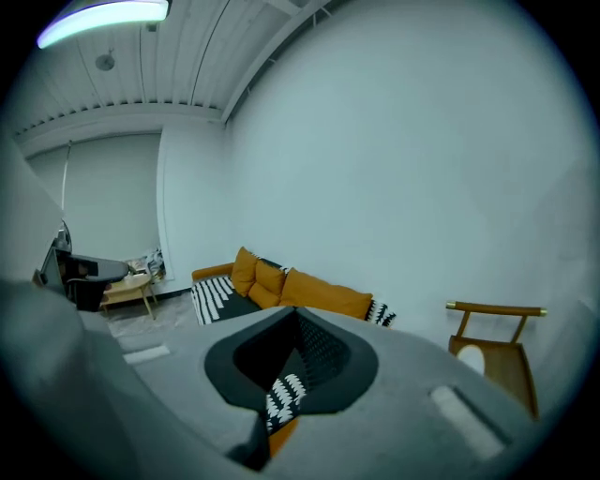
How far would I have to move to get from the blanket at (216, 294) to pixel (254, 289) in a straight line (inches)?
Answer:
15.6 in
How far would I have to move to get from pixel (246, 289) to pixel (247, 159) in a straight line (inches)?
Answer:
51.6 in
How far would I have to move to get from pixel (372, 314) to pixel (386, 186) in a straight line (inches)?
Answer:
21.5 in
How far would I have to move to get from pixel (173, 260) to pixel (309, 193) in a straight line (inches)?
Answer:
80.2 in
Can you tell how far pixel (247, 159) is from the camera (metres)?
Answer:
1.382 m
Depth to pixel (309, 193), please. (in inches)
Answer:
31.6 in
